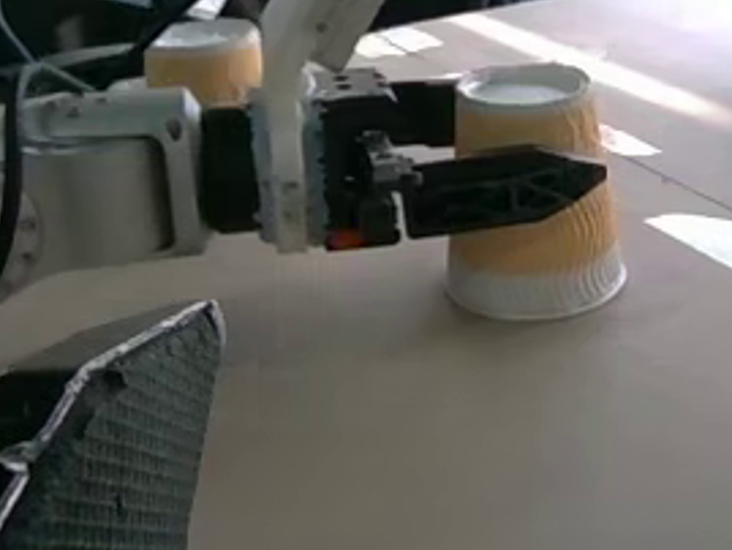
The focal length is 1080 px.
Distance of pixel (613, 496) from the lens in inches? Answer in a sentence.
The estimated depth of pixel (613, 496) from the camera is 12 inches.

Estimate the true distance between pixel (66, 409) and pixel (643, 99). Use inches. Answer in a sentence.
From pixel (66, 409) to pixel (643, 99) it is 23 inches.

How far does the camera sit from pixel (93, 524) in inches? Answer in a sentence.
The camera is separated from pixel (93, 524) by 3 inches.

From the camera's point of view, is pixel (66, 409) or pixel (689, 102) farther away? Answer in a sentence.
Between pixel (689, 102) and pixel (66, 409), the greater distance from the camera belongs to pixel (689, 102).

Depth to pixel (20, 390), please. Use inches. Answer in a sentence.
The distance between the lens and pixel (20, 390) is 3 inches.

